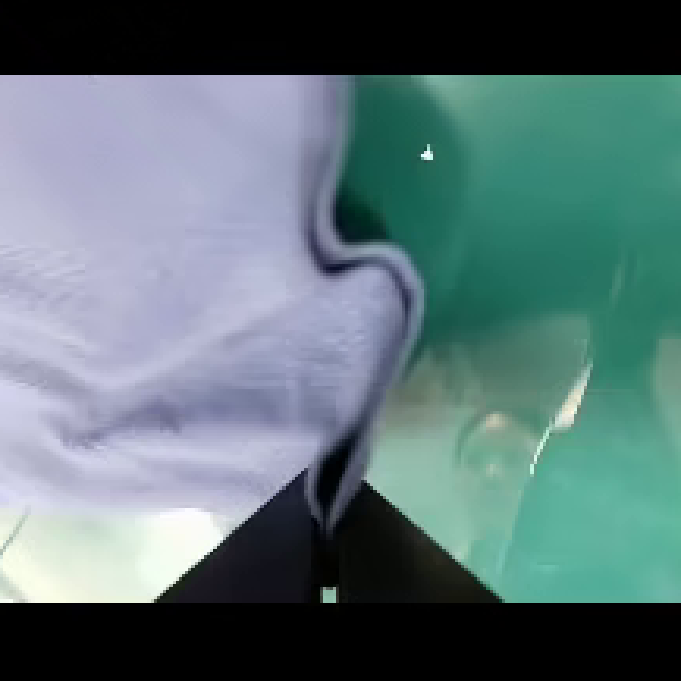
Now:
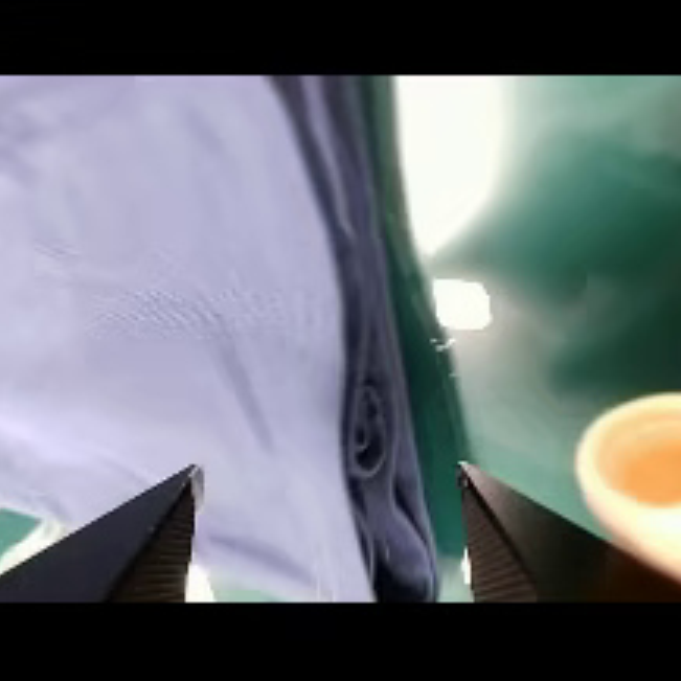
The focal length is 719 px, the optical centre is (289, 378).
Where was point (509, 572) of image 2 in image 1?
on the gripper
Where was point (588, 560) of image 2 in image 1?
on the gripper
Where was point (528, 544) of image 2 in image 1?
on the gripper
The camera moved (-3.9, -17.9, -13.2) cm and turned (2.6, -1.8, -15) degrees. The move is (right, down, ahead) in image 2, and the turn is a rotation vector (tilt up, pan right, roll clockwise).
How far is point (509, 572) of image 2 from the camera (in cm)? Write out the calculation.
Match in image 1: it moves with the camera, so can't triangulate
Depth by eye ≈ 13.1 cm
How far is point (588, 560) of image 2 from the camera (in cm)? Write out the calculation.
Match in image 1: it moves with the camera, so can't triangulate
Depth by eye ≈ 11.4 cm
